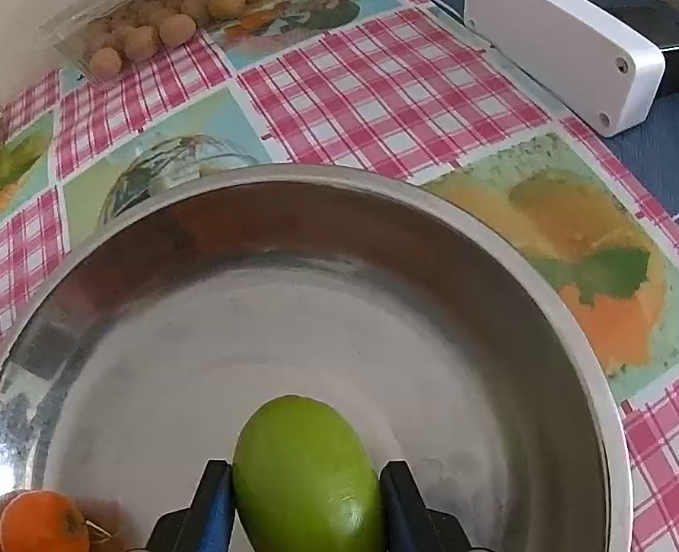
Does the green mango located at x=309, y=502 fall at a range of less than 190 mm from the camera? yes
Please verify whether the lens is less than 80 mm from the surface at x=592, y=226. no
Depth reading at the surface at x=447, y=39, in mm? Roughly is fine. about 235 mm
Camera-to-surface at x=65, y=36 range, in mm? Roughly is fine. about 226 mm
